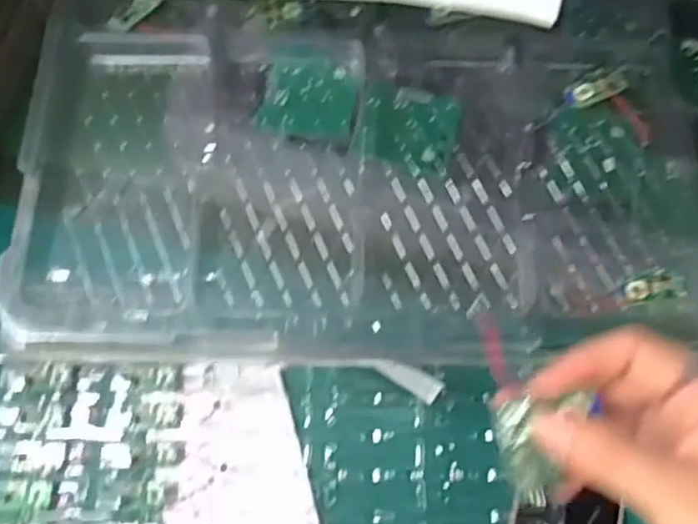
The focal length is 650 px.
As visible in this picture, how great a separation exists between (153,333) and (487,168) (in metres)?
0.215

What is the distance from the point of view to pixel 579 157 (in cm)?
39.8

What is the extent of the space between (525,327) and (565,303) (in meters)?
0.027

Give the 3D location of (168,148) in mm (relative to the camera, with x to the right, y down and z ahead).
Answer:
(-111, -71, 401)

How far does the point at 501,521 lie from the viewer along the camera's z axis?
18.95 inches

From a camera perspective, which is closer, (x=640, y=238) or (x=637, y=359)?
(x=637, y=359)

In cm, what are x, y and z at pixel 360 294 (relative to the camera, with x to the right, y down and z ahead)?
(0.7, 1.7, 37.2)

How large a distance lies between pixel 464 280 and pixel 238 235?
0.134m

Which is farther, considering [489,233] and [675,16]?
[675,16]

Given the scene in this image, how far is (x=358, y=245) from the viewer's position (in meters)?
0.379

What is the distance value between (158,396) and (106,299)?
0.497 ft

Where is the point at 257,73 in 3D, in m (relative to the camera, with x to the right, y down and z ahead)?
(-0.059, -0.122, 0.413)

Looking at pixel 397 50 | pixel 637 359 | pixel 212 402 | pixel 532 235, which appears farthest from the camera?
pixel 212 402

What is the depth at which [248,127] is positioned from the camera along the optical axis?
403mm

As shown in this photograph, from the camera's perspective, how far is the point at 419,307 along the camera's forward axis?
37.1cm

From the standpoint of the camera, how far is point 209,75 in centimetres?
41.1

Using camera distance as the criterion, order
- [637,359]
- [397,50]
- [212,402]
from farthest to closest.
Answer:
1. [212,402]
2. [397,50]
3. [637,359]

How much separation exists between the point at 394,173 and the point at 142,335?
6.68 inches

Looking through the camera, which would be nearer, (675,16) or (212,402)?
(675,16)

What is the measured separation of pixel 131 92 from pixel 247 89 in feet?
0.240

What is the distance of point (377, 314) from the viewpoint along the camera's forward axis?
368mm

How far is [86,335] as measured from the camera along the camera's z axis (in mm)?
348

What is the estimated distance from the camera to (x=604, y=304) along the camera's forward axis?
1.208 ft
